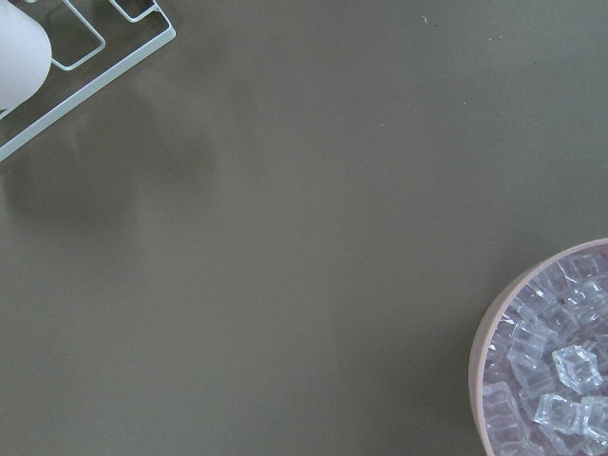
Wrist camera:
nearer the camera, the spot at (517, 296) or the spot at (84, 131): The spot at (517, 296)
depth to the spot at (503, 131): 383 millimeters
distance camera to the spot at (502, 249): 372 millimeters
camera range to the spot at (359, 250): 376 millimeters
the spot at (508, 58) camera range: 390 millimeters
